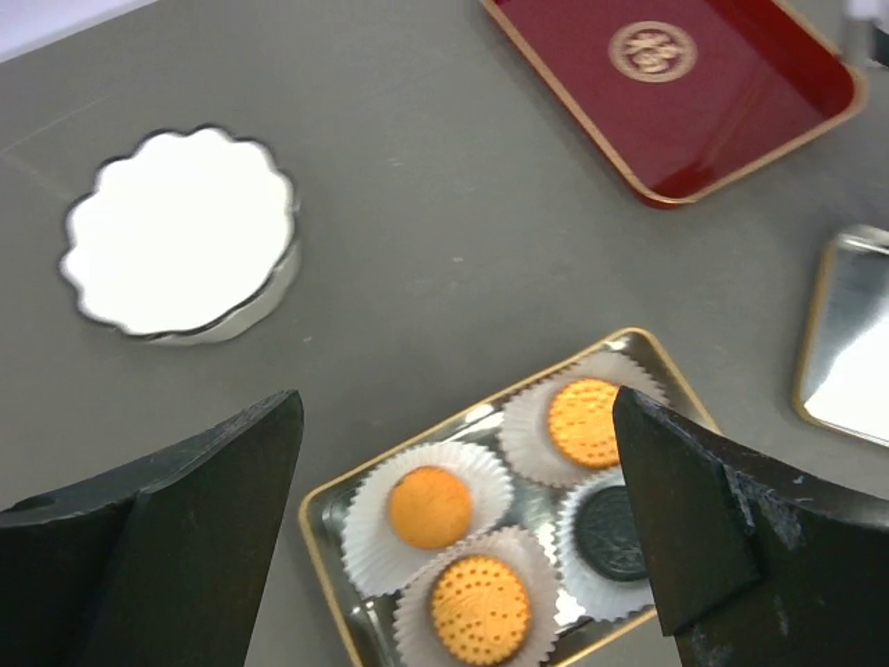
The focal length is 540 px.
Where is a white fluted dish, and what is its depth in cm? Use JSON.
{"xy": [181, 234], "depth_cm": 33.8}
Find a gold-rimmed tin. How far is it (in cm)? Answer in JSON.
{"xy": [304, 513], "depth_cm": 25.2}
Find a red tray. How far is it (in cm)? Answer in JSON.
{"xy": [681, 84], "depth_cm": 37.0}
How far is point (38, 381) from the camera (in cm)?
33.5
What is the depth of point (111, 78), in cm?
41.3
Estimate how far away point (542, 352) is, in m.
0.319
